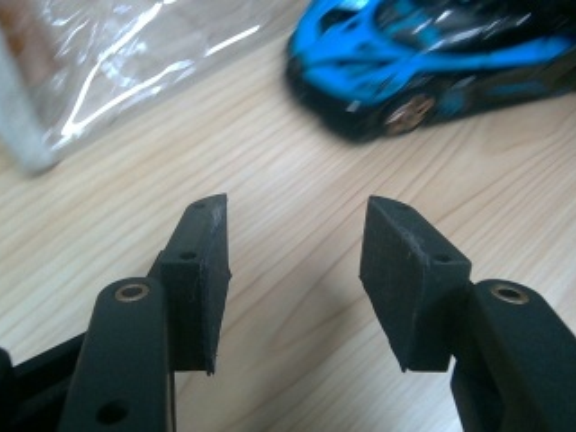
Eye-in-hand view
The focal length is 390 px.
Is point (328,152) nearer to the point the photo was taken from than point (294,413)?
No

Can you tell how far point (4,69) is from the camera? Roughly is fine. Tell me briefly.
Looking through the camera, point (4,69) is about 109 millimetres away.

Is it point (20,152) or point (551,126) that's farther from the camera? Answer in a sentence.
Ranking point (20,152) and point (551,126) by depth, the farther comes out as point (551,126).

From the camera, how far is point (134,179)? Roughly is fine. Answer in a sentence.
Relative to the camera, point (134,179) sits at a depth of 134 millimetres.

